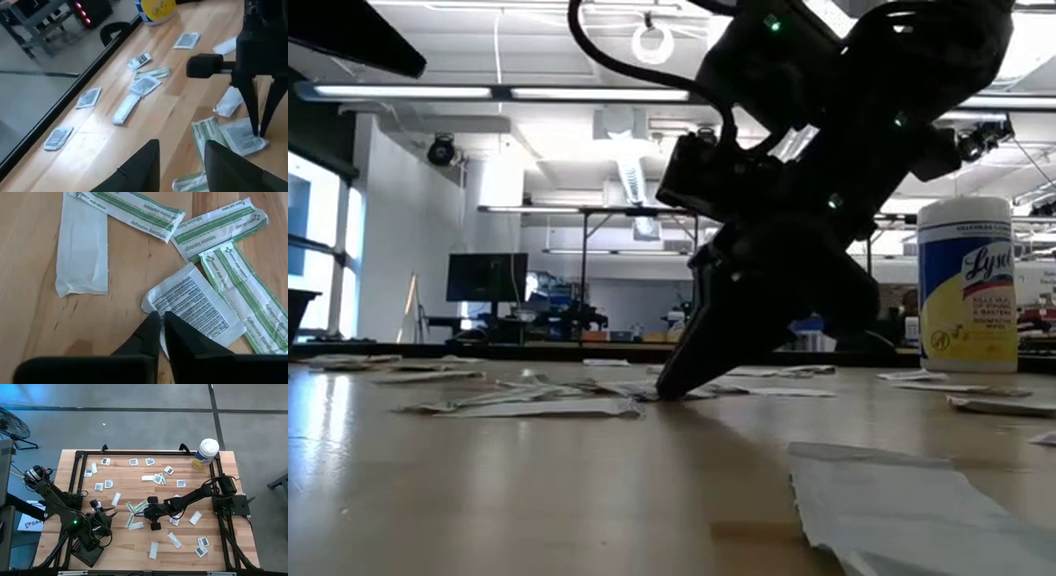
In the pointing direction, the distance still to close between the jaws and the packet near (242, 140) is 18.7 centimetres.
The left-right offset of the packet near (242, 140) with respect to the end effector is 9.6 centimetres to the right.
